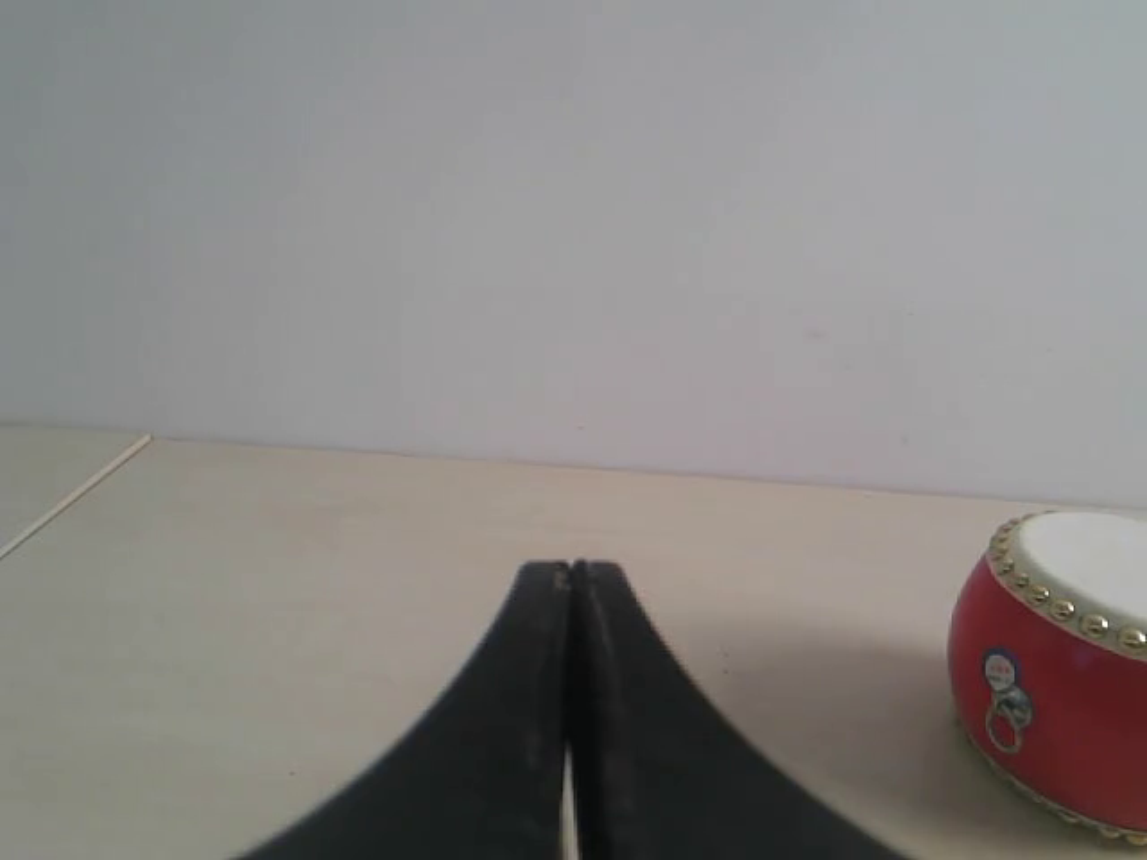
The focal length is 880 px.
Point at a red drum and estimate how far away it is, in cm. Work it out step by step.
Position in the image: (1060, 690)
Endpoints: (1046, 513), (1046, 807)
Size in pixels = 807 - 513 = 294 px
Real size ≈ 12.1 cm
Depth = focal length × real size / size in pixels = 880 × 12.1 / 294 = 36.2 cm
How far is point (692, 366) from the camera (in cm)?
60.4
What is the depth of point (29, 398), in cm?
66.5
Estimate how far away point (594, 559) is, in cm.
54.0
